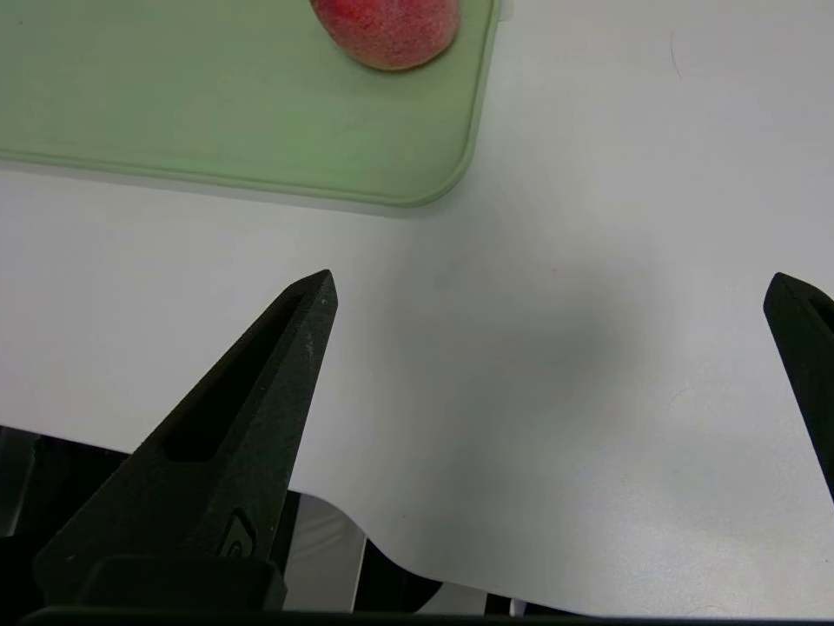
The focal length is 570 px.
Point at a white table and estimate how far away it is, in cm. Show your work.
Location: (634, 175)
Edge pixels: (495, 40), (495, 591)
Span in pixels = 591 - 40 = 551 px
Real span ≈ 26.7 cm
Depth = focal length * real span / span in pixels = 570 * 26.7 / 551 = 27.6 cm
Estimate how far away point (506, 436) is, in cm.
25.9
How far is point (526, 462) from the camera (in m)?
0.256
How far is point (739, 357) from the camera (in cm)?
24.9
